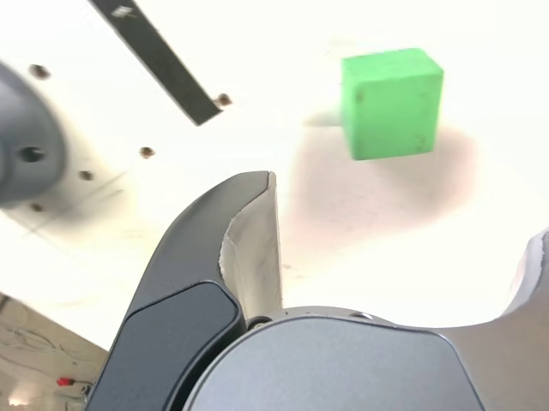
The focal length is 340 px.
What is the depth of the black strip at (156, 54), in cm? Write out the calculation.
True size ≈ 1.7 cm
Opposite edges: (144, 64), (168, 45)
Size in the image = √((168 - 144)² + (64 - 45)²) = 31 px
Depth = focal length · true size / size in the image = 340 · 1.7 / 31 = 18.6 cm
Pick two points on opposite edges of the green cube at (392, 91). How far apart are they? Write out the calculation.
True size ≈ 5.2 cm
Opposite edges: (388, 51), (399, 155)
Size in the image = √((399 - 388)² + (155 - 51)²) = 105 px
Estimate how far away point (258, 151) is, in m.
0.213
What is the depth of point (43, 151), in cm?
20.5
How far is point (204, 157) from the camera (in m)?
0.217
